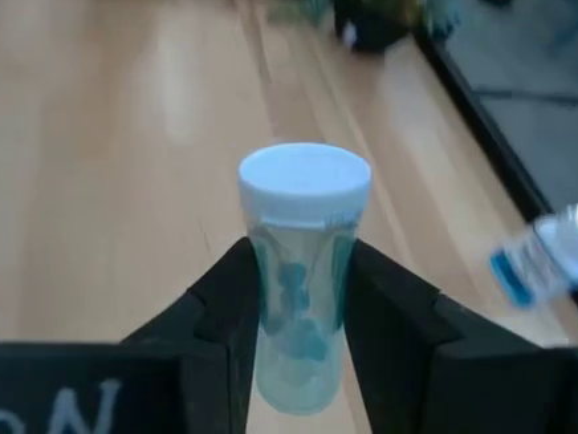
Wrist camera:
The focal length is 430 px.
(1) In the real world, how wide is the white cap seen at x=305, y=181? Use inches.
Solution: About 1 in.
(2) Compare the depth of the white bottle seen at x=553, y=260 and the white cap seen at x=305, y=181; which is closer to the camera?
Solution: The white cap.
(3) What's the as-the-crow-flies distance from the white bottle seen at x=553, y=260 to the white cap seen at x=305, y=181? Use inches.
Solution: About 12 in.
